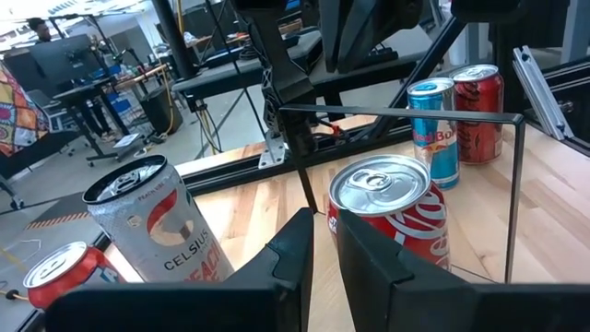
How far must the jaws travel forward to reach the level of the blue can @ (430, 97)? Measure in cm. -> That'd be 24.7 cm.
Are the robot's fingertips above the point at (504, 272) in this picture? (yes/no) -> Yes.
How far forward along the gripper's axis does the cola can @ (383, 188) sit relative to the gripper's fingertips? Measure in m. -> 0.047 m or so.
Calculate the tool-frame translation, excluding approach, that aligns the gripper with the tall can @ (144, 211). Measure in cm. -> Move the gripper 10.1 cm to the left and 2.9 cm down.
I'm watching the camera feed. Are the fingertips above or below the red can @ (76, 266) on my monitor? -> The fingertips appear above the red can @ (76, 266) in the photo.
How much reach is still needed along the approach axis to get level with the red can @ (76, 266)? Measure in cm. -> 12.8 cm along the approach axis.
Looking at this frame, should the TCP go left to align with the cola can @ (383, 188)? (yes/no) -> no
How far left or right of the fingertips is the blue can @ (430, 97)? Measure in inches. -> Should be 5.5 in to the right.
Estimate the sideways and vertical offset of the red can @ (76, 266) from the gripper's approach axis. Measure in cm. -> The alignment correction needed for the red can @ (76, 266) in the gripper frame is 21.4 cm to the left and 12.2 cm down.
